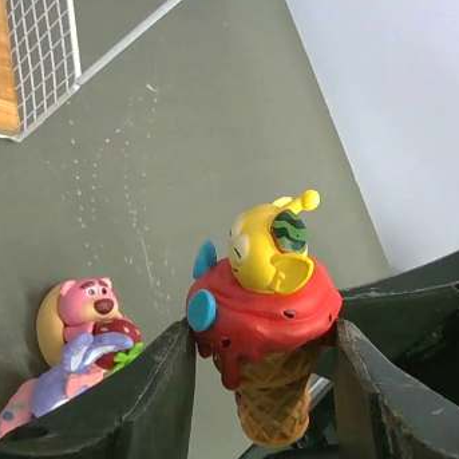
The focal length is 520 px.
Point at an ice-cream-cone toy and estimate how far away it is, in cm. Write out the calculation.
Location: (262, 303)
Edge pixels: (197, 340), (341, 308)
Span in pixels = sqrt((341 - 197)^2 + (340 - 308)^2) = 148 px
Actual span: about 3.8 cm
Depth = focal length * actual span / span in pixels = 520 * 3.8 / 148 = 13.4 cm
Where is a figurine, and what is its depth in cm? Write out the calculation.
Location: (75, 307)
Edge pixels: (43, 353), (119, 309)
Span in pixels = sqrt((119 - 43)^2 + (353 - 309)^2) = 88 px
Actual span: about 5.1 cm
Depth = focal length * actual span / span in pixels = 520 * 5.1 / 88 = 30.1 cm
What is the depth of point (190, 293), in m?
0.136
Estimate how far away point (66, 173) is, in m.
0.363
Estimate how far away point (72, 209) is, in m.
0.360
